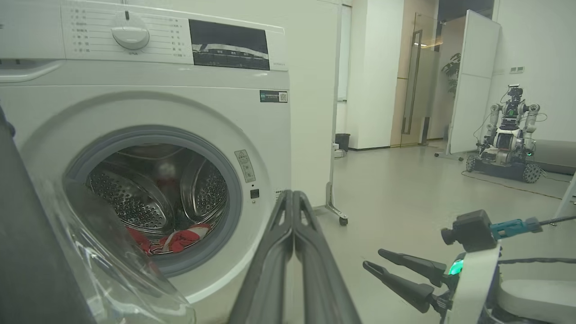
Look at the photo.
From the camera's point of view, is the surface at x=403, y=144 or the surface at x=231, y=189 farther away?
The surface at x=403, y=144

is the camera less than 50 cm away from the surface at x=413, y=248
(yes/no)
No

What is the direct line distance between the surface at x=160, y=117 and the surface at x=403, y=144?
404.0 cm

How far away does the surface at x=319, y=18 sit from the point where this was shot?
108.5 cm

